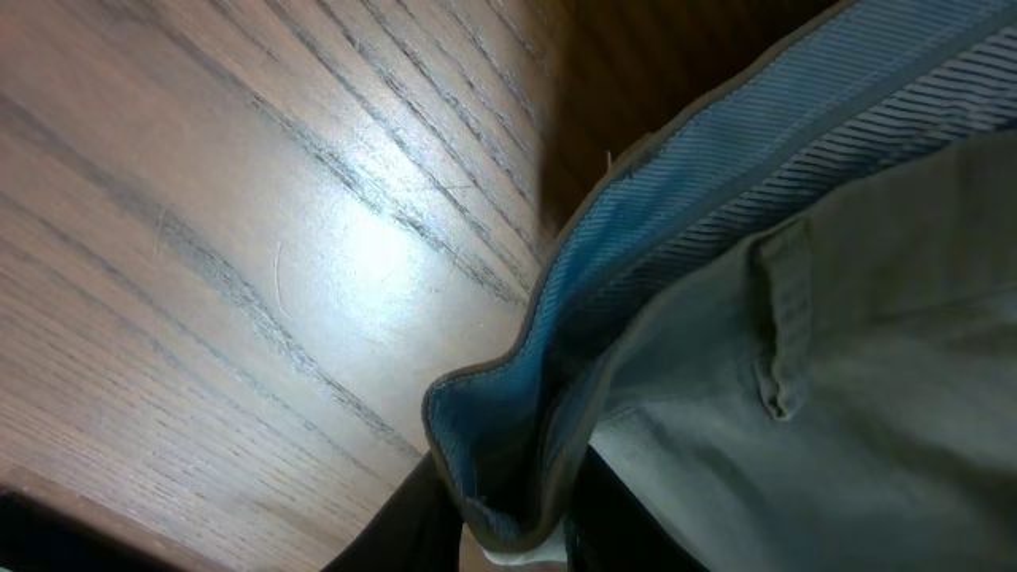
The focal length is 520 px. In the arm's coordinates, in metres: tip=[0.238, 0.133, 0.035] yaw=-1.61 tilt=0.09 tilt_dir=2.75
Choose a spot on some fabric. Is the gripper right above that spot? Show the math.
Fabric: at (806, 431)
Going straight down, the gripper lands at: (515, 323)
Gap right in the image ≈ 0.081 m
Gap up in the image ≈ -0.028 m
Image right, in the arm's axes = (cos(yaw), sin(yaw)) = (cos(-1.61), sin(-1.61)) = (-0.039, -0.999)
Image up, in the arm's axes = (-sin(yaw), cos(yaw)) = (0.999, -0.039)
Move = gap right × image right + gap up × image up = 0.081 × (-0.039, -0.999) + (-0.028) × (0.999, -0.039) = (-0.031, -0.080) m
Target = tip + move = (0.238, 0.133) + (-0.031, -0.080) = (0.207, 0.053) m
Distance to move = √((-0.031)² + (-0.080)²) = 0.086 m
Lined up (within 0.02 m)? 0.086 ≥ 0.02, so no
